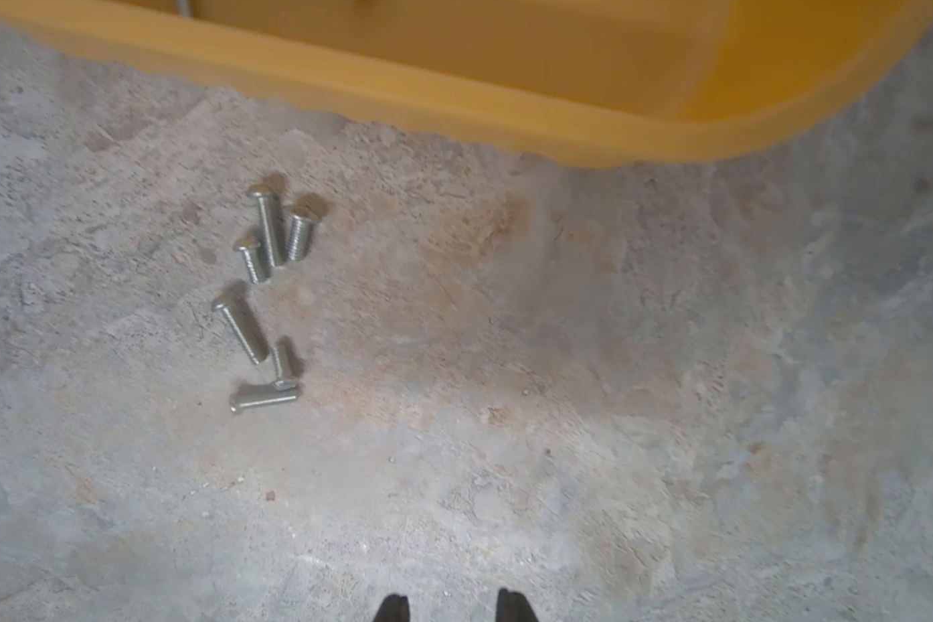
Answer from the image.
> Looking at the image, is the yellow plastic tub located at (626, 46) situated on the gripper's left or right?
right
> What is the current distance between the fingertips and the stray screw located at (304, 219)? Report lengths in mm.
~114 millimeters
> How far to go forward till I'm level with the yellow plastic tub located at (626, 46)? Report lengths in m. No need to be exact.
~0.10 meters
